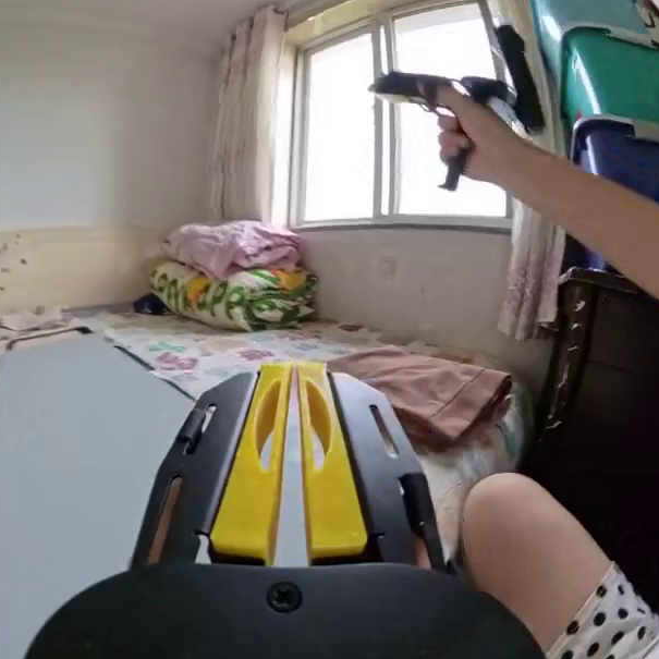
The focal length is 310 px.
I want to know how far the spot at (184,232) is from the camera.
Approx. 178.6 centimetres.
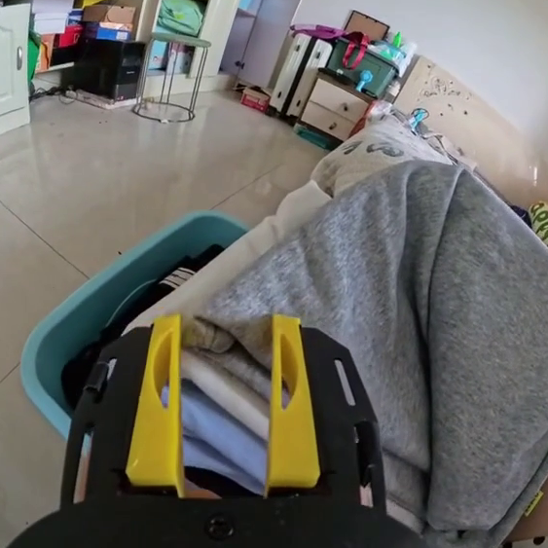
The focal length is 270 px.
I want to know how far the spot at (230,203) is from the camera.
Approx. 111.3 centimetres.
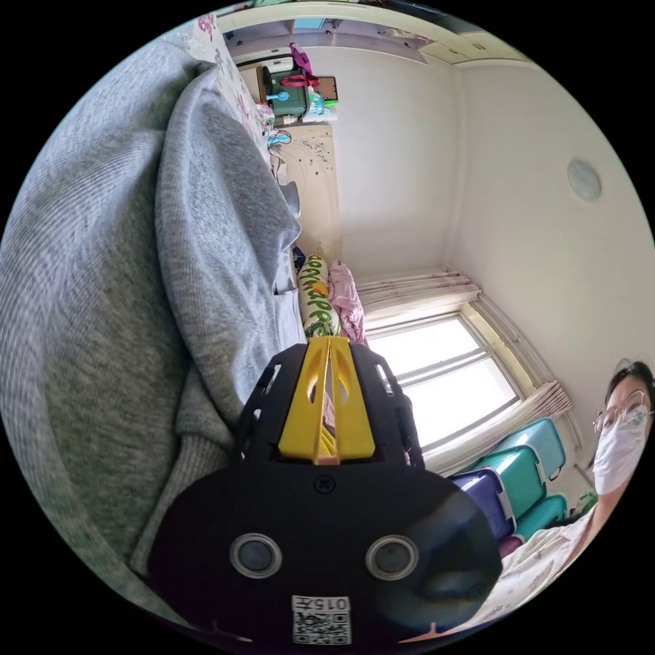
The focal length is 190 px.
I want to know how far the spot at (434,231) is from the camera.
Approx. 247.2 centimetres.
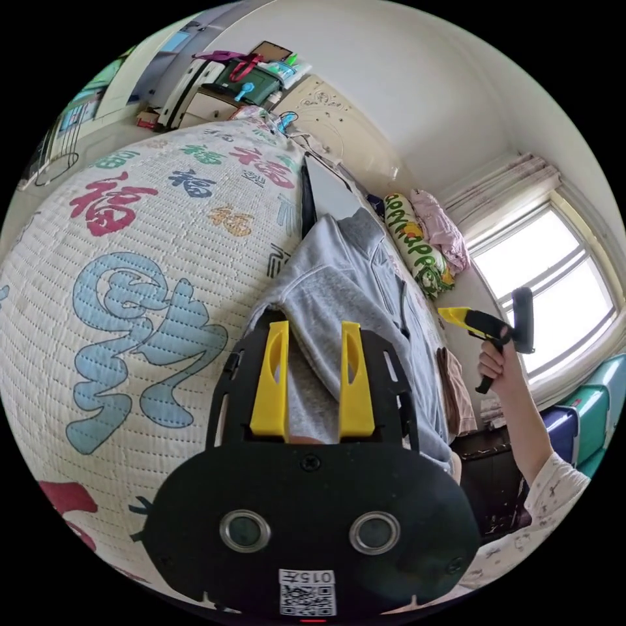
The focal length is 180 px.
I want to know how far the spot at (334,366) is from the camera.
Approx. 22.9 centimetres.
